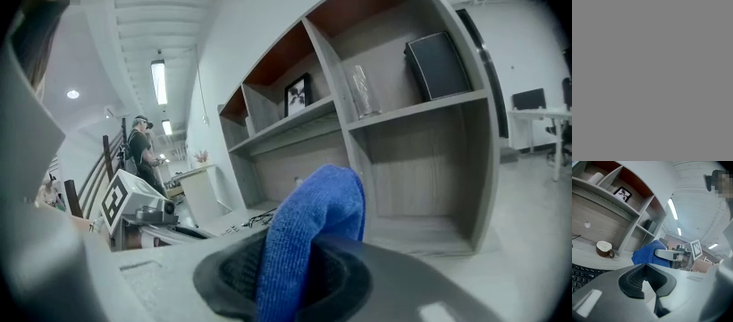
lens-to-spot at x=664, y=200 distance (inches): 22.5
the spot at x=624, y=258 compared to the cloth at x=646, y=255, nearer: cloth at x=646, y=255
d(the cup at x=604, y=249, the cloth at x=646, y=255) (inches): 9.5
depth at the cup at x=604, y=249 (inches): 7.1
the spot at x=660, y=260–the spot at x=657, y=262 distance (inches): 0.6
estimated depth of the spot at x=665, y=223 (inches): 163.9
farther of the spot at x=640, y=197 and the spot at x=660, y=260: spot at x=640, y=197
